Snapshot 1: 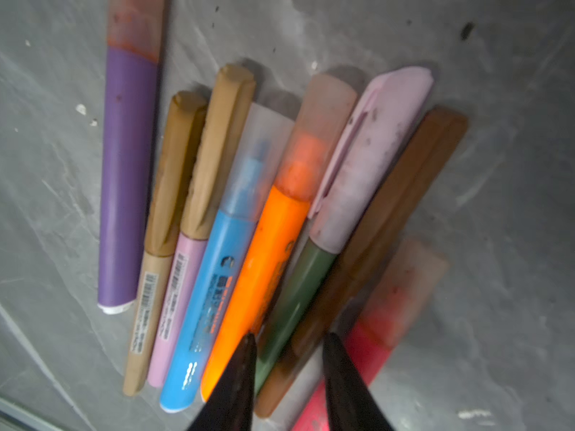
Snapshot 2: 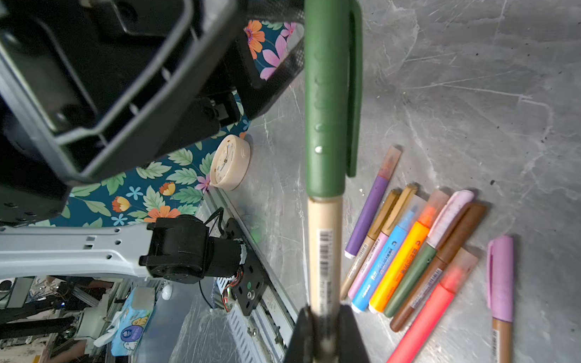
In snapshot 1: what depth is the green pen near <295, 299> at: That's 9.2 cm.
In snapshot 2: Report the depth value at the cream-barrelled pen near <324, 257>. About 7.6 cm from the camera.
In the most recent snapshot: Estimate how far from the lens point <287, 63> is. Roughly 13.4 cm.
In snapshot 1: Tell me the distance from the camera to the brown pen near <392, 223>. I'd estimate 7.9 cm.
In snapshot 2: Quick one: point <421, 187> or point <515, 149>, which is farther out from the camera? Point <421, 187>.
